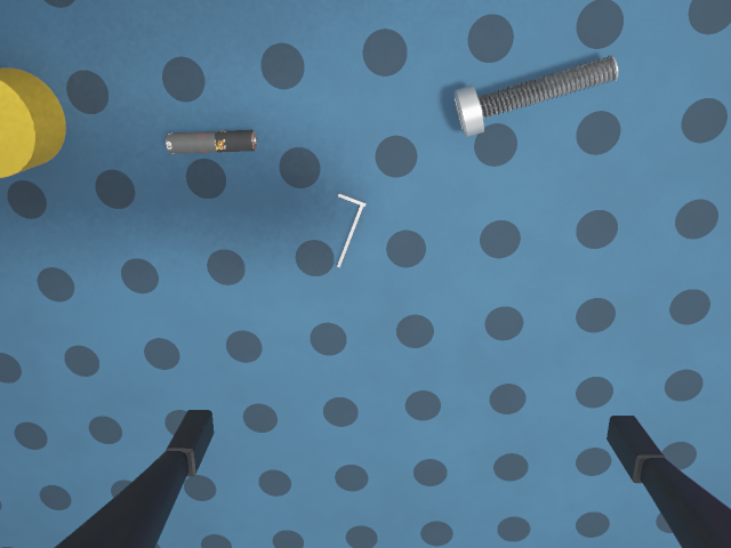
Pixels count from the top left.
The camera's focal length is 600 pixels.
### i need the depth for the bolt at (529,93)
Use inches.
11.0 inches

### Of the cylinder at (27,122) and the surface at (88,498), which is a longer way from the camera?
The surface at (88,498)

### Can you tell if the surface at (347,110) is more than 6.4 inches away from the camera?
Yes

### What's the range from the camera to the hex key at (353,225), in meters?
0.321 meters

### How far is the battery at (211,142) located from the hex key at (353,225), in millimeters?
83 millimeters

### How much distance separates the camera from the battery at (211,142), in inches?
11.8 inches

